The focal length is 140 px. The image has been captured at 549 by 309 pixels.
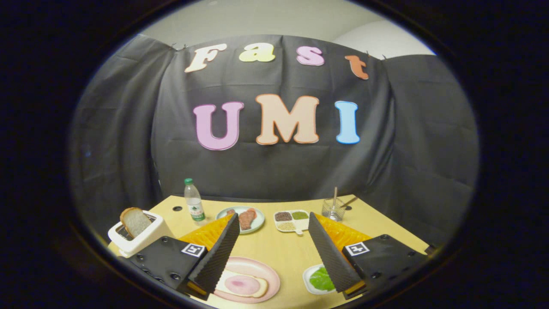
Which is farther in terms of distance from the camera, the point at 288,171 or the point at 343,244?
the point at 288,171

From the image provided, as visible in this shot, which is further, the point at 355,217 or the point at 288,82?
the point at 288,82

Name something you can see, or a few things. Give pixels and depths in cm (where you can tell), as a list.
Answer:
- black cloth wall [274, 171]: 82.0 cm
- white two-slot toaster [140, 236]
- green cap [188, 181]: 42.7 cm
- light wooden table [287, 252]: 35.6 cm
- pale room wall [257, 21]

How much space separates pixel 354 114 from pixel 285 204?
774 mm

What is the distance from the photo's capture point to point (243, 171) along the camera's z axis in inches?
31.77

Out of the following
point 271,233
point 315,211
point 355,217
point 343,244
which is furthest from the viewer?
point 315,211

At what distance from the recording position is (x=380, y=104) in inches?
29.46

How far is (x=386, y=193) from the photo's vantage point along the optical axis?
2.718ft

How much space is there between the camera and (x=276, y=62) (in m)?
0.692

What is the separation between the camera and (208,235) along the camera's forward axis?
89 millimetres

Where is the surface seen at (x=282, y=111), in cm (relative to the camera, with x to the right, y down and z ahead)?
(2.6, -31.3, 75.6)

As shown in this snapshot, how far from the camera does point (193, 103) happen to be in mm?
701

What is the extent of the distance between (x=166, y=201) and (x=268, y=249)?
2.283ft

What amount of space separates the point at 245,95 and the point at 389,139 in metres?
1.038

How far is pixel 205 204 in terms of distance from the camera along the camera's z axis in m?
0.670

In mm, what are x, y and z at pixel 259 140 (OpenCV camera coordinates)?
(-102, -128, 778)

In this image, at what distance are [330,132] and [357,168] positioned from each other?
33.0cm

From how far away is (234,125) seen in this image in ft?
2.464
